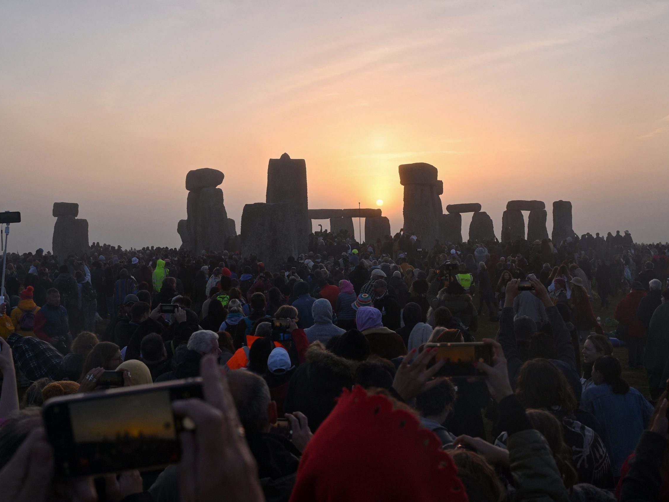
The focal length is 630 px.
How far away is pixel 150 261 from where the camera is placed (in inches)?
802

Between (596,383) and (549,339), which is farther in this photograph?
(549,339)

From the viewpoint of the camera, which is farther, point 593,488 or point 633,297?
point 633,297

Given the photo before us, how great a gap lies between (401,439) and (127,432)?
72 cm

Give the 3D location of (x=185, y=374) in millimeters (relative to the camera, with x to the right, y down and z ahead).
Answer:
(-1051, 870, 4497)

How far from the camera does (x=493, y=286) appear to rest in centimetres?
1711

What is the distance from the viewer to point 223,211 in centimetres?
2719

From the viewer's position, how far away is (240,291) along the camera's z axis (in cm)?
900

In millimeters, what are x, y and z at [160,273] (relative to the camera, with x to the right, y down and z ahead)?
(-3763, 490, 13744)

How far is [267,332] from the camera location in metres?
5.57

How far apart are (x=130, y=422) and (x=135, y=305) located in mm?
5904

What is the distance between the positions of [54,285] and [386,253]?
12964mm

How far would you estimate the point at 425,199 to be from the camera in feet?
92.6

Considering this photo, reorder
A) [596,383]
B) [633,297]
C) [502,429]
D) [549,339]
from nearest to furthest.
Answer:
[502,429]
[596,383]
[549,339]
[633,297]

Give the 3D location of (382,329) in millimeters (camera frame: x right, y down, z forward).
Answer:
(443, 732, 5864)

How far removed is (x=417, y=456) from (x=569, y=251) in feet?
68.1

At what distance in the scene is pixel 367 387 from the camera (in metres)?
3.42

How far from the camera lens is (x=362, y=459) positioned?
5.10 feet

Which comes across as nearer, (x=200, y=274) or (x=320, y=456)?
(x=320, y=456)

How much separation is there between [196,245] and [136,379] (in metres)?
23.1

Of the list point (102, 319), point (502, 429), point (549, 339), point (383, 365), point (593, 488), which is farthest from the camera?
point (102, 319)

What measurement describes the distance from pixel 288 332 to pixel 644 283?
402 inches

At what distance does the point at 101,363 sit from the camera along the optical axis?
14.9 feet
